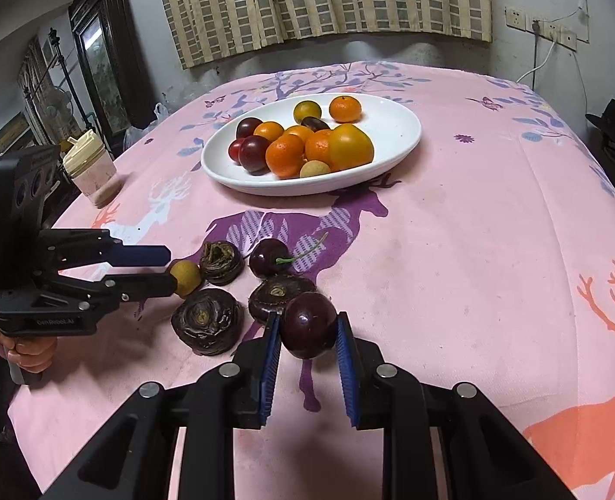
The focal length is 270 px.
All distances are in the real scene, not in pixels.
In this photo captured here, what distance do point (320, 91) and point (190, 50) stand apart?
109.1 centimetres

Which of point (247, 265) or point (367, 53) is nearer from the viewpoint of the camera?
point (247, 265)

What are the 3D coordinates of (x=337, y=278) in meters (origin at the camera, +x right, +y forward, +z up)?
(0.020, 0.175, -0.019)

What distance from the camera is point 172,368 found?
0.152 m

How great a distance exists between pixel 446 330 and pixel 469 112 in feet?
1.187

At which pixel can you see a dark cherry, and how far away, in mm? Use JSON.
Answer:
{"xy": [309, 325], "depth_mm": 104}

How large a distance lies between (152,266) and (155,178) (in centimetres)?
22.4

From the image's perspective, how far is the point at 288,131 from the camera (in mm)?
271

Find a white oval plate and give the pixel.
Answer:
(397, 148)

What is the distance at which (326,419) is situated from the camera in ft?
0.386

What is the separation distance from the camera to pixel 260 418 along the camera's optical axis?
2.45 inches

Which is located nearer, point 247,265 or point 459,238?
point 459,238

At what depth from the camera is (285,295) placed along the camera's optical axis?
154 mm

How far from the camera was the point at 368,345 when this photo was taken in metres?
0.090

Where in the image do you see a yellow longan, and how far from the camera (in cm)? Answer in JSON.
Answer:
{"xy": [185, 277], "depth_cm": 18.6}

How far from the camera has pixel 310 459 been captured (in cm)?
10.3

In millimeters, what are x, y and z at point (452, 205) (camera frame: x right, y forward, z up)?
(120, 196, 37)

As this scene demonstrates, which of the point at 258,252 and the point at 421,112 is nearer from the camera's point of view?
the point at 258,252

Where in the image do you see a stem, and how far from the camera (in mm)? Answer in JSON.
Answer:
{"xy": [301, 254], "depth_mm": 195}

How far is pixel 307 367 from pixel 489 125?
0.382m

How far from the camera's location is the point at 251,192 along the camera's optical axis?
0.767ft

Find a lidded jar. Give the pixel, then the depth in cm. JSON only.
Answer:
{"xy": [90, 170], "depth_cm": 30.8}
